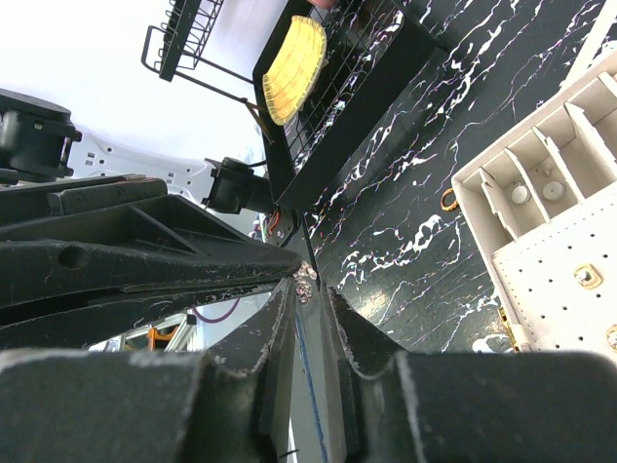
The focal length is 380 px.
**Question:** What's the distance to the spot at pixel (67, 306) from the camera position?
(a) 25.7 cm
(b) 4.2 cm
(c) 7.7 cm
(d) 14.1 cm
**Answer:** (d) 14.1 cm

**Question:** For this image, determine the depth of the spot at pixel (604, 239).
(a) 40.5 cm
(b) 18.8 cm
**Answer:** (b) 18.8 cm

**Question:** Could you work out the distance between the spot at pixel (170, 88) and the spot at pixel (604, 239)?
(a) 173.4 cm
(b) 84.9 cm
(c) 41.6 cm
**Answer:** (b) 84.9 cm

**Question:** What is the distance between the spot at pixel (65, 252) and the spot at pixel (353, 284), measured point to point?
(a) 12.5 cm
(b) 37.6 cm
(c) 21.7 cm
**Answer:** (b) 37.6 cm

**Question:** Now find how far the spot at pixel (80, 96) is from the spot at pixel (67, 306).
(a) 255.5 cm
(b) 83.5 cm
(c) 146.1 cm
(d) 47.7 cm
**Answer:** (b) 83.5 cm

